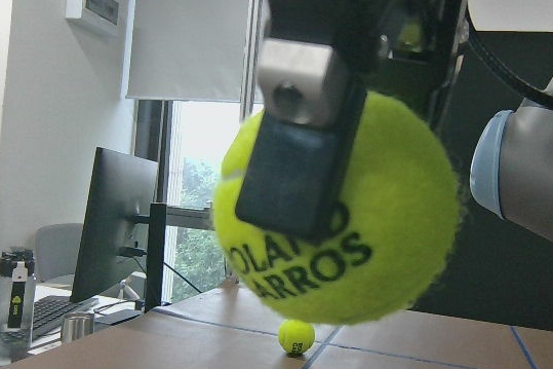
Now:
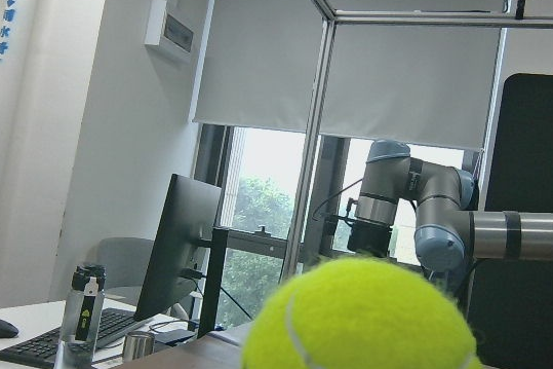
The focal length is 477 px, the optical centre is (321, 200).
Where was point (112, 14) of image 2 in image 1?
out of view
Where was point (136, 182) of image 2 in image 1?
[71, 165]
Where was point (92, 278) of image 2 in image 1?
[20, 262]
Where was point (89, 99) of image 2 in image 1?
[9, 79]
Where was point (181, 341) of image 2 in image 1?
[126, 320]
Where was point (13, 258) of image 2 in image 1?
out of view
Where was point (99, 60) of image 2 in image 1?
[15, 36]
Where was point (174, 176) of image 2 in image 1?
[99, 149]
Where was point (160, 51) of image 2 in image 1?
[84, 25]
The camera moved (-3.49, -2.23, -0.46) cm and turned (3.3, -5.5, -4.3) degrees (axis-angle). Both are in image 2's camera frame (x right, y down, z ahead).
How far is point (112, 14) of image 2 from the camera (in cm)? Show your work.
In image 1: out of view, so can't triangulate
Depth ≈ 227.2 cm
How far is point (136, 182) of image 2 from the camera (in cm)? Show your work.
In image 1: (71, 165)
Lens distortion: small
With the camera's turn undone = (71, 165) rotated by (-3.3, 5.5, 4.3) degrees = (130, 177)
Disparity in x = 130 − 136 = -6 px, too small to triangulate
Depth ≈ 260.2 cm
